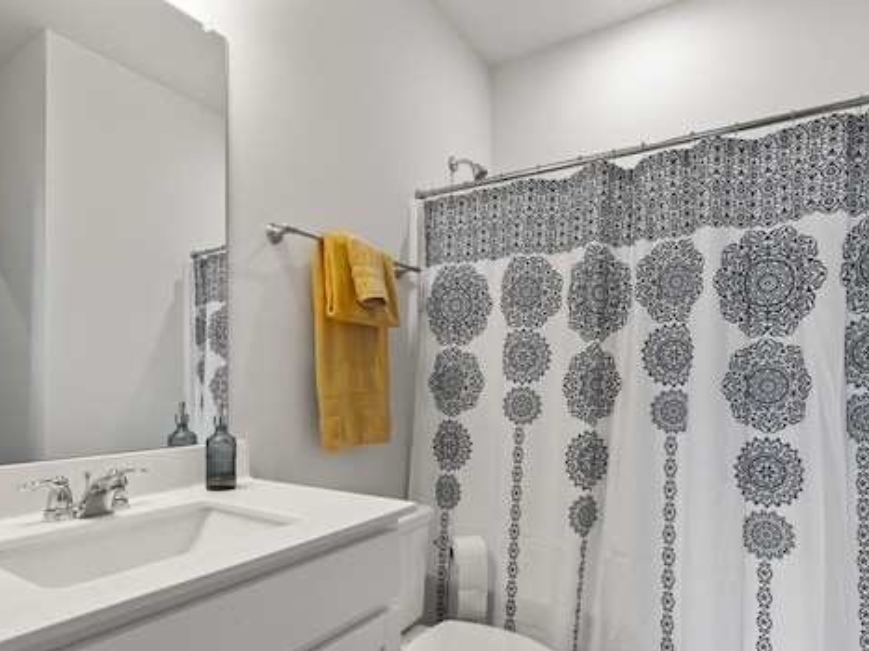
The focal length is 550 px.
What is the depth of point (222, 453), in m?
1.266
